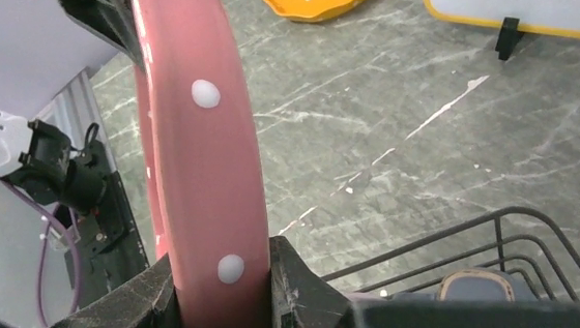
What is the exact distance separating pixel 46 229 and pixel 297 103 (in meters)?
0.434

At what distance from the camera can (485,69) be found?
1.539ft

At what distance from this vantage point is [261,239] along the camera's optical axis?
108 mm

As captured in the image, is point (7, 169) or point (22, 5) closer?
point (7, 169)

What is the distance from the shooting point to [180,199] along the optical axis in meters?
0.096

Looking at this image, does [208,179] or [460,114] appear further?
[460,114]

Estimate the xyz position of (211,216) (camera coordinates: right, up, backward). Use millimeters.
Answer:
(-18, -12, -100)

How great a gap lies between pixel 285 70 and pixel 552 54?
0.958ft

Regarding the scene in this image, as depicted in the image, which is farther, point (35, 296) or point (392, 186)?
point (35, 296)

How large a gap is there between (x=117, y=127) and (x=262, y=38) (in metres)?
0.272

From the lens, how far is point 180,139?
0.096m

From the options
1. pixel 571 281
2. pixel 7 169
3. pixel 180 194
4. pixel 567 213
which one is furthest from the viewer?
pixel 7 169

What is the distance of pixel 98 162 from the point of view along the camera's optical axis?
672 mm

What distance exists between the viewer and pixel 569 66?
1.421ft

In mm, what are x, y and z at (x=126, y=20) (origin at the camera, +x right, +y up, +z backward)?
(-74, 65, -200)

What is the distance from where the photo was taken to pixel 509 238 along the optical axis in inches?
15.19

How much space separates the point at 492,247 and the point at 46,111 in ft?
2.584

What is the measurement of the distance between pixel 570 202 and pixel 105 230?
21.08 inches

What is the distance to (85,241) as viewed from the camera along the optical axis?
0.611 metres

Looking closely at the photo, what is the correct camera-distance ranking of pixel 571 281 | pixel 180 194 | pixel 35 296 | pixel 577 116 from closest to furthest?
1. pixel 180 194
2. pixel 571 281
3. pixel 577 116
4. pixel 35 296

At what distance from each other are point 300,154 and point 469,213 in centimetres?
19.2

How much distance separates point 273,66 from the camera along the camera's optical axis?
604 millimetres

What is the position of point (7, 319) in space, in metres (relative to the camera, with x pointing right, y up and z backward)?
(-0.421, -0.231, -0.624)
